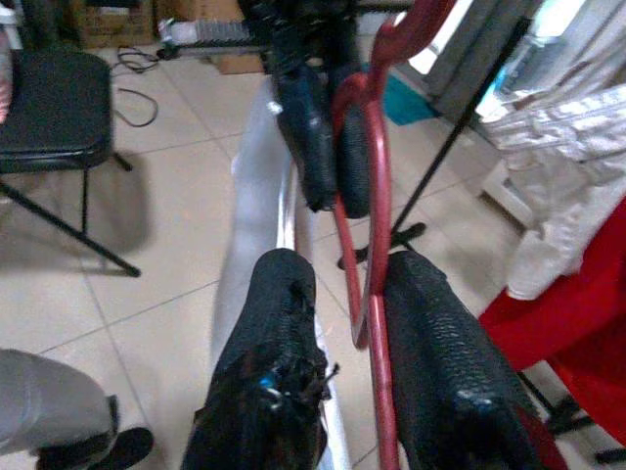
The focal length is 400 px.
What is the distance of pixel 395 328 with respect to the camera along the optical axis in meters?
0.076

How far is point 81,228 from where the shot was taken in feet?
3.298

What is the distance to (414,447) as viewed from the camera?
6.2cm

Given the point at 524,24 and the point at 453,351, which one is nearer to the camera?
the point at 453,351

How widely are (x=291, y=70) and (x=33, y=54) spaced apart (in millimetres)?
1037

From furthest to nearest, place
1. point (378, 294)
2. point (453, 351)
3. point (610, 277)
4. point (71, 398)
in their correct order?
1. point (610, 277)
2. point (71, 398)
3. point (378, 294)
4. point (453, 351)

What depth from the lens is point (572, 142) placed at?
0.631m

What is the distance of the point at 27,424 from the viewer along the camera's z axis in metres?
0.342

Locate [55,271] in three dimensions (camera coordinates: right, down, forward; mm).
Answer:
(-623, 95, 935)

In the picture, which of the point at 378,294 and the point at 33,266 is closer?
the point at 378,294

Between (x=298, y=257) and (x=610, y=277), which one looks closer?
(x=298, y=257)

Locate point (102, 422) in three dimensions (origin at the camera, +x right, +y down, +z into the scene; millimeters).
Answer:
(-256, 229, 469)

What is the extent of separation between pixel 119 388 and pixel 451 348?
921 millimetres

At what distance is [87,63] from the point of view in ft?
2.961

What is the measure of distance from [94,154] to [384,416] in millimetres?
837

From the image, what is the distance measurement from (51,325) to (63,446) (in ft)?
1.707

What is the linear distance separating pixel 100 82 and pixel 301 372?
3.290ft

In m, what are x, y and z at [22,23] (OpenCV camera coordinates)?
(-0.901, -0.640, 1.203)

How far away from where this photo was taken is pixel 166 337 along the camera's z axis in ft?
2.941

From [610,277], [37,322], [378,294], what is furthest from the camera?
[37,322]

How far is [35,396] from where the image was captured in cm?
35.5

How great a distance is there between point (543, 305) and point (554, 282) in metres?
0.053

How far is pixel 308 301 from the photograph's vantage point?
0.249 ft
